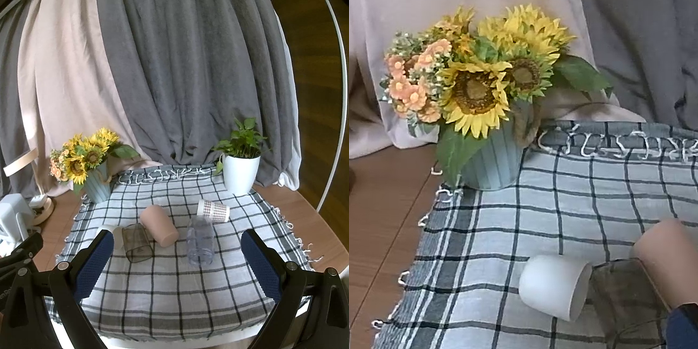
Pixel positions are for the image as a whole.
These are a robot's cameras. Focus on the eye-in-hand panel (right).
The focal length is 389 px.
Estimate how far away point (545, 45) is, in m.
0.500
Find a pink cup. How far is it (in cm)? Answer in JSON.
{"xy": [680, 271], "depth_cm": 39.2}
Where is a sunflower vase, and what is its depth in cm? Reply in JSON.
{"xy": [490, 160], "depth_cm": 58.3}
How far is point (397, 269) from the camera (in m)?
0.496
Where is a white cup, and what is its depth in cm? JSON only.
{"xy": [553, 287], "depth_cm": 38.9}
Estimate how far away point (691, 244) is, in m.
0.407
